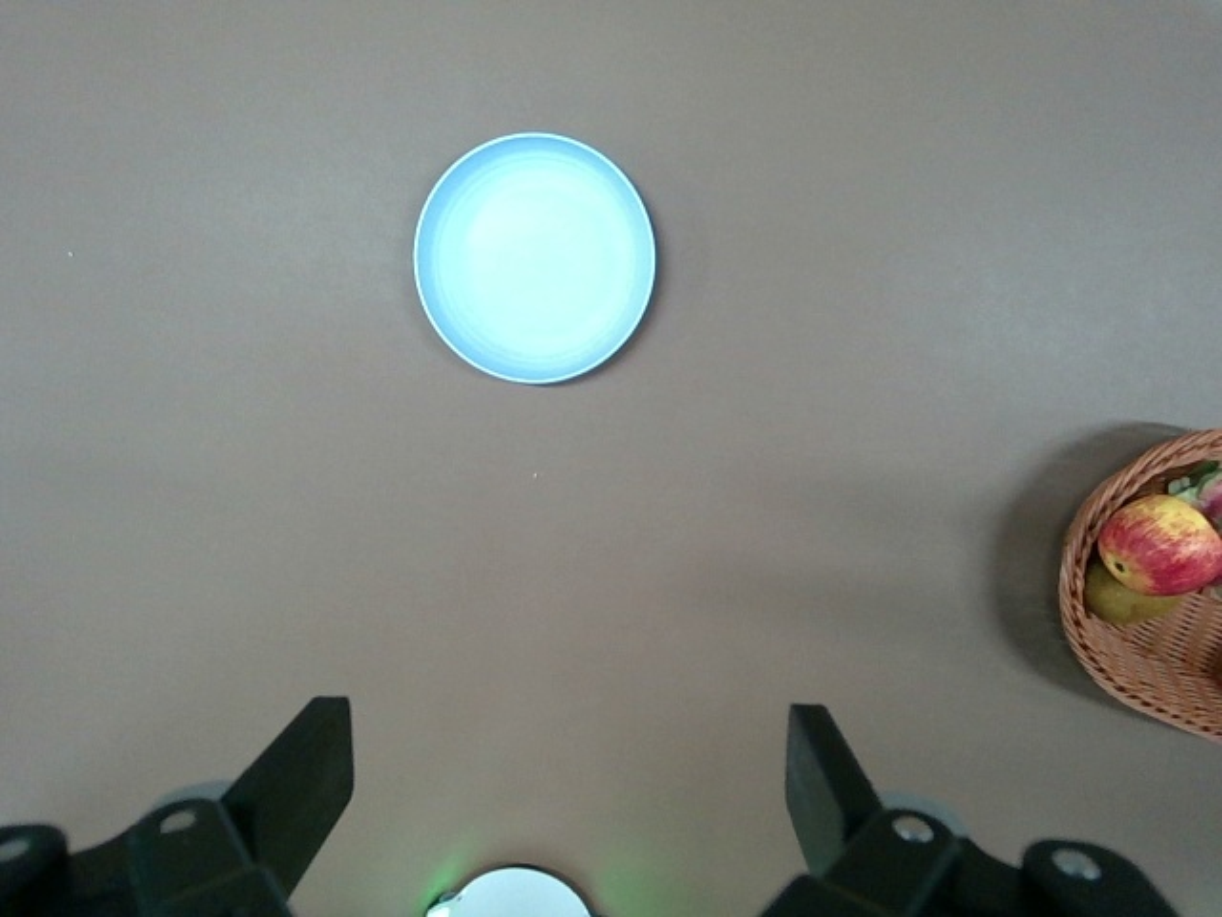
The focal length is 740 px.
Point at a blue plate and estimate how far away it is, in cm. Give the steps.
Location: (537, 258)
Edge pixels: (446, 170), (622, 345)
Apparent size = √((622 − 446)² + (345 − 170)²) = 248 px
Actual size ≈ 20.0 cm
Depth = focal length × actual size ÷ apparent size = 740 × 20.0 ÷ 248 = 59.7 cm
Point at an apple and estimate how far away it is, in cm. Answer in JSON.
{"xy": [1159, 545], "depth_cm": 52.2}
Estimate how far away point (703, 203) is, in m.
0.61
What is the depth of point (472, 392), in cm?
64.6
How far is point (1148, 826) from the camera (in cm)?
67.5
